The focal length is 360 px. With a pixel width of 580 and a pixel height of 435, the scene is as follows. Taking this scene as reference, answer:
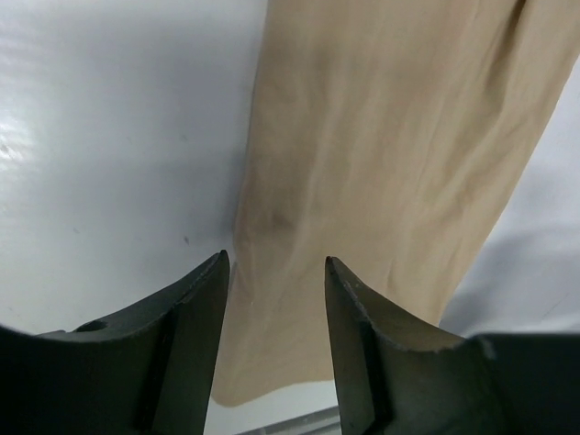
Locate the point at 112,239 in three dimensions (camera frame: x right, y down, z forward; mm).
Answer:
(-80, 10, 162)

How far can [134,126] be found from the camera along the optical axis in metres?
0.146

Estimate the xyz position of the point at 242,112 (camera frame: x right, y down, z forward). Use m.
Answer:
(-0.021, -0.048, 0.163)

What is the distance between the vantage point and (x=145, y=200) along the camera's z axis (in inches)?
6.34

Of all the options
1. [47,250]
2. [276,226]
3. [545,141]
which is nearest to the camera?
[47,250]

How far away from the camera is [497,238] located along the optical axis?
0.309 m

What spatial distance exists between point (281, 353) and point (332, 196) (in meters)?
0.120

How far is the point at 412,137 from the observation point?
0.202m

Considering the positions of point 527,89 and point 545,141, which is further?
point 545,141

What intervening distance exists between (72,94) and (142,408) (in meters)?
0.117

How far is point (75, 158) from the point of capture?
0.141 m

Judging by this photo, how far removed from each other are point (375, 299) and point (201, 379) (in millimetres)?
57

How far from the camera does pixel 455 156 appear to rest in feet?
0.738

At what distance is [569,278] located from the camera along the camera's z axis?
0.417 metres

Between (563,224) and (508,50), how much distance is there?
0.757 feet

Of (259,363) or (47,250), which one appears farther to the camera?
(259,363)

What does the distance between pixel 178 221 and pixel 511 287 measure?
34.4cm

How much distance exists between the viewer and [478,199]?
25.7 cm

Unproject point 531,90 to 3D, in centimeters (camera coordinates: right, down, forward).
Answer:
(15.6, -8.2, 23.0)

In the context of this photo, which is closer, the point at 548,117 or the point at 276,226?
the point at 276,226

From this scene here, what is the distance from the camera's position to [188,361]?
0.304ft

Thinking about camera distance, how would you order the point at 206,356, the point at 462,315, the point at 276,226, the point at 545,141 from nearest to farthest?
the point at 206,356
the point at 276,226
the point at 545,141
the point at 462,315

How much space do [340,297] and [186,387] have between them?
0.047m
